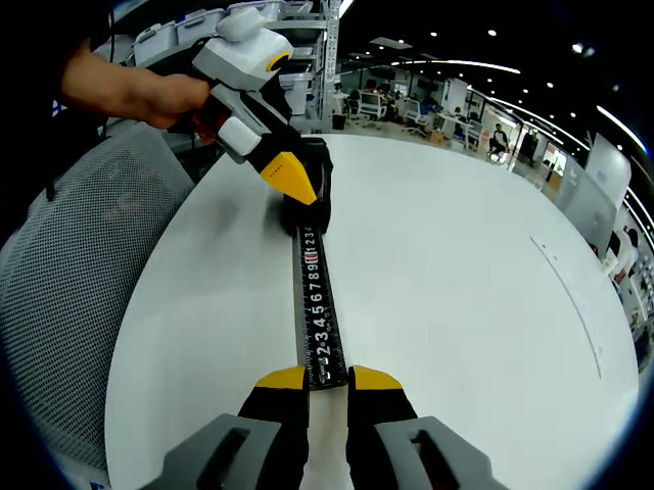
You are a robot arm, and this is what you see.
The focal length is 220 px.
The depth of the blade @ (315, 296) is 0.151 metres.
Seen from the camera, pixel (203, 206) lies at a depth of 0.248 metres.
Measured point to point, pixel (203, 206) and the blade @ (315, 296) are 0.209 metres apart.
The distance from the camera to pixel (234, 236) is 0.205 metres.
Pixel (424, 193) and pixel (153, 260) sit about 0.367 metres from each other.
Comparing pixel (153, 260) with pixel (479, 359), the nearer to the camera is pixel (479, 359).
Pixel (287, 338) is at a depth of 0.138 metres.
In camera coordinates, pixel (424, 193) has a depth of 0.295 metres.
